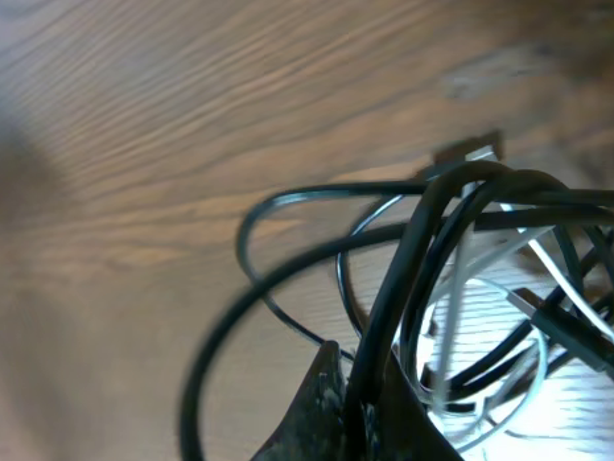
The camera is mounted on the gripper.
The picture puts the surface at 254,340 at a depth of 0.30m.
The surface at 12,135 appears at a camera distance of 0.41m.
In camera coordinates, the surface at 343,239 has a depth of 0.24m.
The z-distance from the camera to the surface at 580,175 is 0.17m.
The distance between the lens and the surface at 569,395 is 0.19m.
